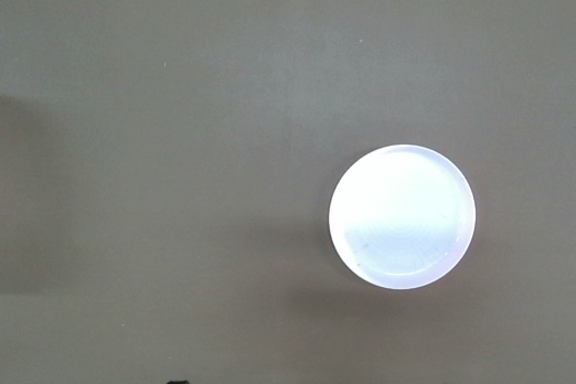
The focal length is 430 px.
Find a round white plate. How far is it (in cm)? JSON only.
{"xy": [403, 204], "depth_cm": 54.5}
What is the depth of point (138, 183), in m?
0.543
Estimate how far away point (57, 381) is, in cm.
60.2
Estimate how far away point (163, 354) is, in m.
0.594
